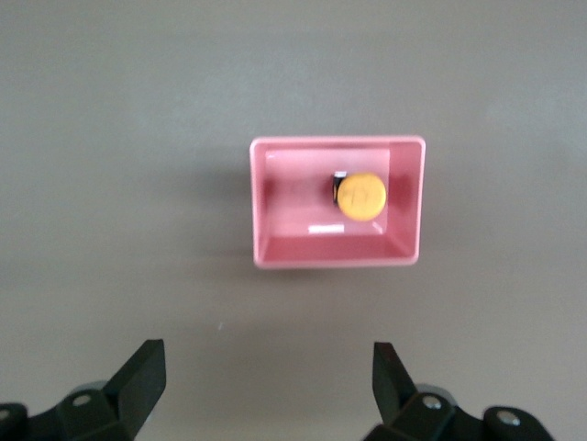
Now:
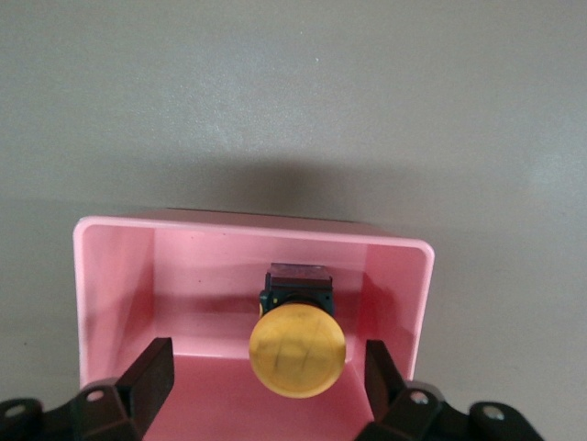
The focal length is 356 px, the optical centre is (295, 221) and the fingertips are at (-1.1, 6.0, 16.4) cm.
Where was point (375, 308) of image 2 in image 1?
[397, 189]
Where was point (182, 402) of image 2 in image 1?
[298, 249]
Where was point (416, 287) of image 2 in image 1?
[418, 165]
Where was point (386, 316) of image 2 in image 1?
[404, 189]
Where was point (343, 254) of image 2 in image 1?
[375, 162]
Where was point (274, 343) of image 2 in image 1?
[350, 190]
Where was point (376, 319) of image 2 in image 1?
[398, 195]
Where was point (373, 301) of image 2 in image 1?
[396, 186]
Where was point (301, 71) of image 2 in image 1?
[342, 58]
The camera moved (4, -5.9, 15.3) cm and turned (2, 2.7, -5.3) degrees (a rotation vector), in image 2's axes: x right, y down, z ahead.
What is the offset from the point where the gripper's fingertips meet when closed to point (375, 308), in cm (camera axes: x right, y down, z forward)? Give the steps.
Same point in image 1: (397, 189)
Lens distortion: small
Without the rotation = (397, 189) rotated by (-2, -2.7, 5.3) degrees = (381, 210)
Parallax in y = 210 - 308 = -98 px
Pixels from centre = 210 - 221 = -11 px
Depth = (focal length * move down - pixels from centre * move ahead) / parallax = (356 * (-5.9) - (-11) * 15.3) / (-98) = (-2100.4 - (-168.3)) / (-98) = -1932.1 / (-98) = 19.7 cm
Right of the camera = (x - centre x) * depth / focal length = (375 - 295) * 19.7 / 356 = 4.4 cm
Down from the camera = (y - centre y) * depth / focal length = (308 - 221) * 19.7 / 356 = 4.8 cm
From the fingertips = (right, down, depth) - fingertips = (4.4, 4.8, 19.7) - (-1.1, 6.0, 16.4) = (5.5, -1.2, 3.3) cm
Is that point where the fingertips would close? no
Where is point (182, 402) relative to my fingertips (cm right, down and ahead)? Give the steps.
Same point in image 1: (298, 249)
Lens distortion: small
Without the rotation = (298, 249) rotated by (-2, -2.7, 5.3) degrees = (278, 261)
Parallax in y = 261 - 402 = -141 px
Pixels from centre = 261 - 221 = 40 px
Depth = (focal length * move down - pixels from centre * move ahead) / parallax = (356 * (-5.9) - 40 * 15.3) / (-141) = (-2100.4 - 612) / (-141) = -2712.4 / (-141) = 19.2 cm
Right of the camera = (x - centre x) * depth / focal length = (182 - 295) * 19.2 / 356 = -6.1 cm
Down from the camera = (y - centre y) * depth / focal length = (402 - 221) * 19.2 / 356 = 9.8 cm
From the fingertips = (right, down, depth) - fingertips = (-6.1, 9.8, 19.2) - (-1.1, 6.0, 16.4) = (-5.0, 3.8, 2.8) cm
Is that point where the fingertips would close? no
